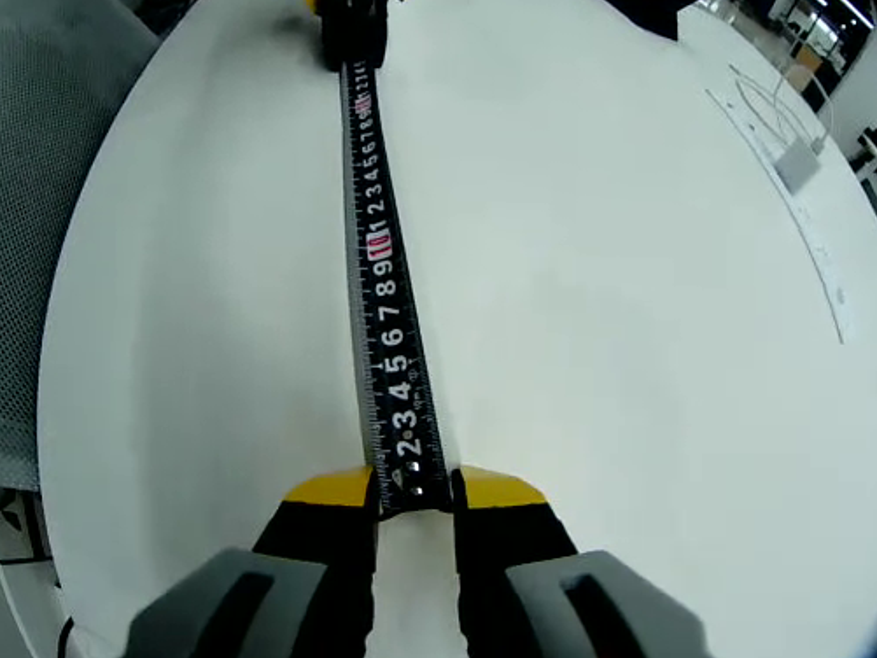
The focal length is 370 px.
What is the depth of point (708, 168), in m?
0.198
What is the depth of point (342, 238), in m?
0.163
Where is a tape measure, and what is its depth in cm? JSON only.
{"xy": [392, 373], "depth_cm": 13.3}
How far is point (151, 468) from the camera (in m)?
0.119
